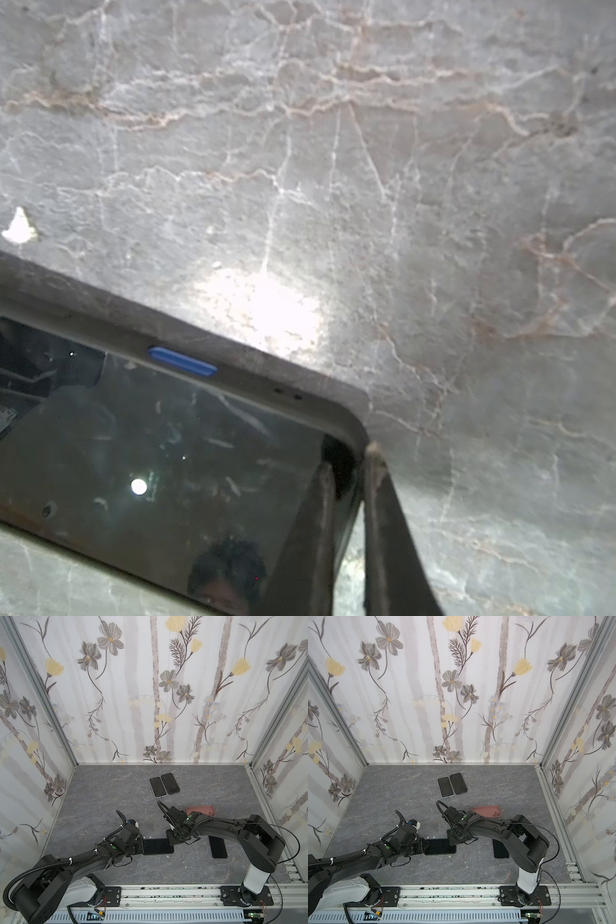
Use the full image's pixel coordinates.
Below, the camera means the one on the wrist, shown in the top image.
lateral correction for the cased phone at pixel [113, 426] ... left
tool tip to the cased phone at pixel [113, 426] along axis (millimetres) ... 13
